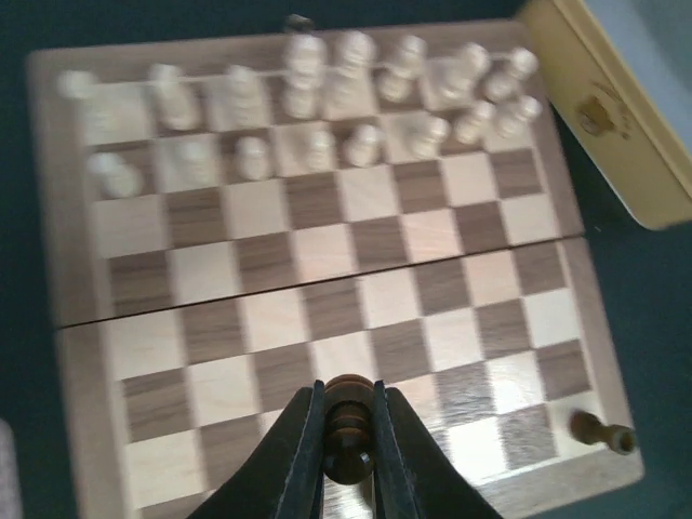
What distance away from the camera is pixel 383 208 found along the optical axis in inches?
9.21

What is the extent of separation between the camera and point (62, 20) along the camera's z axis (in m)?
0.243

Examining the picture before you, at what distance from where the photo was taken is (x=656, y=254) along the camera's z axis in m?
0.291

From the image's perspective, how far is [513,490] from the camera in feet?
0.738

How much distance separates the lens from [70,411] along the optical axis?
193 millimetres

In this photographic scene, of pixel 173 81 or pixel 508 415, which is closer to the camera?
pixel 173 81

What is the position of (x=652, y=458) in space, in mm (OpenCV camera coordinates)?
(194, 125, 268)

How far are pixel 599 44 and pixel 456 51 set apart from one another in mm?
80

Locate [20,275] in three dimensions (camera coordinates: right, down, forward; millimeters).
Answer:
(-171, 7, 220)

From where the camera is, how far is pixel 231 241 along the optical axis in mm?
217

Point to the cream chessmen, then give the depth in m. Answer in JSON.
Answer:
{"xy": [324, 97], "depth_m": 0.235}

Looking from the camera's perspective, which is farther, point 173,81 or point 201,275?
point 201,275

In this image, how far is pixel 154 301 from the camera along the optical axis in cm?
20.6

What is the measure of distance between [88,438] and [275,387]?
8.7 centimetres

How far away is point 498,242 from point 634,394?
0.464 ft

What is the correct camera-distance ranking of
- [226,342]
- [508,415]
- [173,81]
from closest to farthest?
[173,81] < [226,342] < [508,415]

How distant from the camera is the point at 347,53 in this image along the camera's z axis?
197 millimetres

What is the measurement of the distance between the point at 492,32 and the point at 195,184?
0.205 metres
